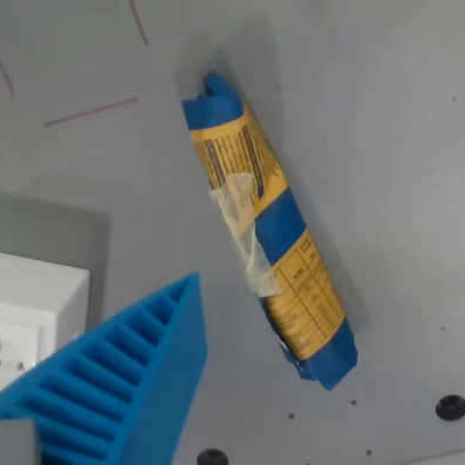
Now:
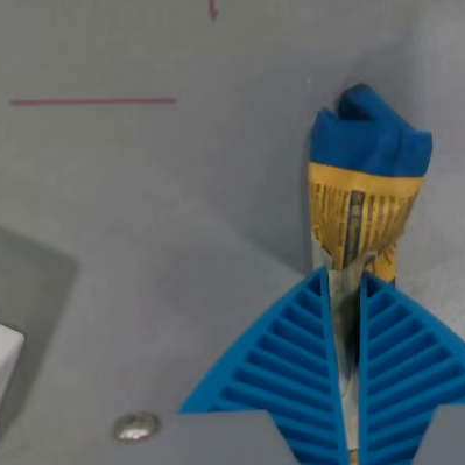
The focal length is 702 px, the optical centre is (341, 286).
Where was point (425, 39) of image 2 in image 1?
[275, 20]
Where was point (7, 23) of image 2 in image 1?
[28, 78]
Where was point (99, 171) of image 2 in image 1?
[105, 154]
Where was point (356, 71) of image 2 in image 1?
[239, 51]
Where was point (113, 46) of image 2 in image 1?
[92, 75]
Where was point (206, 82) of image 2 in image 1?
[152, 82]
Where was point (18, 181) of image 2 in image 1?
[59, 172]
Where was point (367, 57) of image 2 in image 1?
[243, 41]
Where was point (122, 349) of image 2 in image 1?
[151, 266]
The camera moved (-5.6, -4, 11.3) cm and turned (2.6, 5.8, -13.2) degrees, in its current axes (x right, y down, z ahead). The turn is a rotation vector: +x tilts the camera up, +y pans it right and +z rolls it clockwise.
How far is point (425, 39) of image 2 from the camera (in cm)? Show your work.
Match in image 1: (275, 20)
Lens distortion: small
Without the rotation = (275, 20) rotated by (-2.6, -5.8, 13.2) degrees = (264, 37)
Shift in x = 264 - 425 = -161 px
Pixels from centre = 264 - 341 = -77 px
Depth = (focal length * move right - pixels from centre * move ahead) / shift = (702 * (-5.6) - (-77) * 11.3) / (-161) = (-3931.2 - (-870.1)) / (-161) = -3061.1 / (-161) = 19.0 cm
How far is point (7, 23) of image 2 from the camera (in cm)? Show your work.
Match in image 1: (28, 78)
Lens distortion: small
Without the rotation = (28, 78) rotated by (-2.6, -5.8, 13.2) degrees = (0, 27)
Shift in x = 0 - 7 = -7 px, too small to triangulate
Estimated depth ~ 18.8 cm
